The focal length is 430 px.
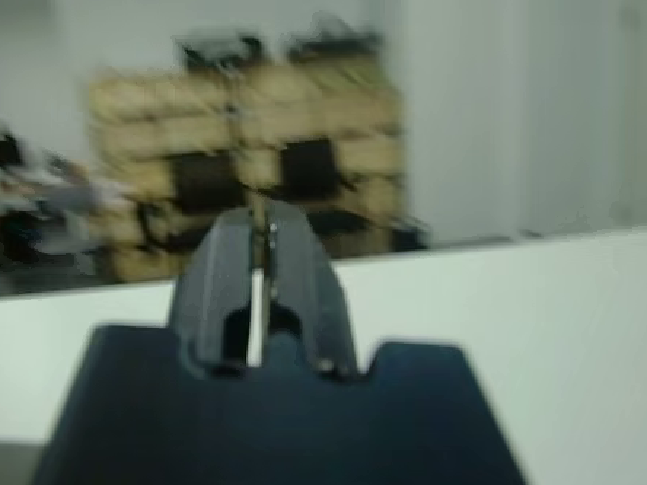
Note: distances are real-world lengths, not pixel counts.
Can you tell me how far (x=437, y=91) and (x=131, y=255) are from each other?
91.48 inches

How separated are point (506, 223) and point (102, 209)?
2.80 m

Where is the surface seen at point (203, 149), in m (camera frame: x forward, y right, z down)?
(2.979, -0.849, -0.666)

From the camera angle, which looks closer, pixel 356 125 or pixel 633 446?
pixel 633 446

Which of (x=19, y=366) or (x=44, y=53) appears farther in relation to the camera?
(x=44, y=53)

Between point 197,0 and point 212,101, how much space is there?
2.664ft

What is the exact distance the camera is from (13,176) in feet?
10.15

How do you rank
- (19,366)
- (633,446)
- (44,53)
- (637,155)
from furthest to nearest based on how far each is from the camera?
(44,53) → (637,155) → (19,366) → (633,446)

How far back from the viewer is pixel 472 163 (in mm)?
3031

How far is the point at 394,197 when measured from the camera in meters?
3.18

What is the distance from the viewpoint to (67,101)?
3.72m

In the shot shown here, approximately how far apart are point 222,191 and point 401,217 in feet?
4.20

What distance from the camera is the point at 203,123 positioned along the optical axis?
294.6cm

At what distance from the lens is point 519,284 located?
606mm

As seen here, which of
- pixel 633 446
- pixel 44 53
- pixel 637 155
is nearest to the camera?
pixel 633 446

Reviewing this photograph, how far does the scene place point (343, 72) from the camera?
9.827 ft

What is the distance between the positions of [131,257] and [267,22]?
1987 mm

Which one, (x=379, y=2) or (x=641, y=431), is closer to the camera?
(x=641, y=431)

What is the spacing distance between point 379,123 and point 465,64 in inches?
23.53

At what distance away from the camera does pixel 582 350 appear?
43.5 centimetres

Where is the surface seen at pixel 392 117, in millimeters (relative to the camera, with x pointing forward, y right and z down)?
(3062, 457, -849)

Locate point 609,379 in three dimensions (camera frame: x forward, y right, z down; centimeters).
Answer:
(38.5, 22.8, 11.1)

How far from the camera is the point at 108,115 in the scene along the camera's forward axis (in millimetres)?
2858
